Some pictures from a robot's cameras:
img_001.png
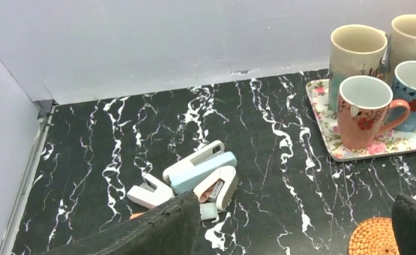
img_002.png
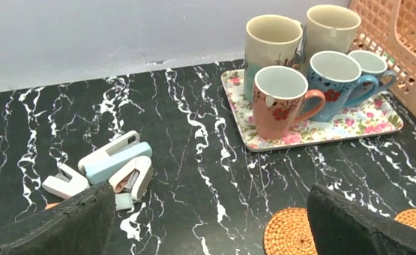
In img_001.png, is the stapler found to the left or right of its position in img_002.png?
right
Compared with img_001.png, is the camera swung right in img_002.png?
yes
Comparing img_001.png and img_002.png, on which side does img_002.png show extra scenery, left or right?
right
